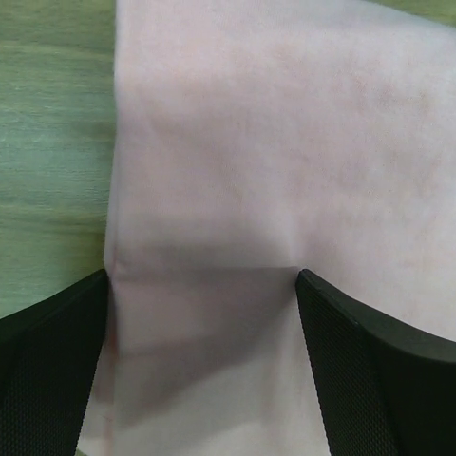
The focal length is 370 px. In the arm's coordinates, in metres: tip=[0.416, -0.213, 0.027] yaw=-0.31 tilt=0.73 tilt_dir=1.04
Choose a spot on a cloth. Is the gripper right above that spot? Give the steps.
Cloth: at (310, 142)
Where the gripper would land: (202, 279)
Gap right in the image ≈ 0.042 m
Gap up in the image ≈ 0.053 m
Image right, in the arm's axes = (cos(yaw), sin(yaw)) = (cos(-0.31), sin(-0.31)) = (0.952, -0.305)
Image up, in the arm's axes = (-sin(yaw), cos(yaw)) = (0.305, 0.952)
Move = gap right × image right + gap up × image up = 0.042 × (0.952, -0.305) + 0.053 × (0.305, 0.952) = (0.056, 0.038) m
Goal = tip + move = (0.416, -0.213) + (0.056, 0.038) = (0.472, -0.175) m
Distance to move = √(0.056² + 0.038²) = 0.068 m
Lined up (within 0.02 m)? 0.068 ≥ 0.02, so no
